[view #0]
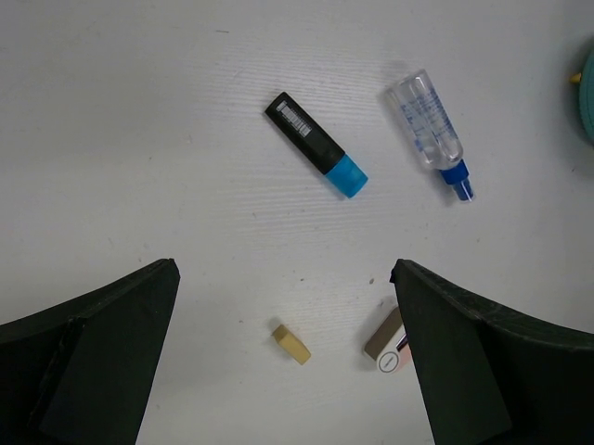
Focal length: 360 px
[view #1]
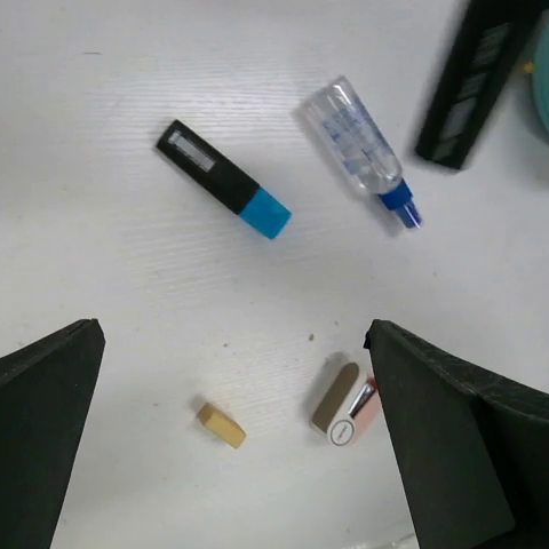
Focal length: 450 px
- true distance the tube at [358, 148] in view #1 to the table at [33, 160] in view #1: 22 centimetres.
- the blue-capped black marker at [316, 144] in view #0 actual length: 11 centimetres.
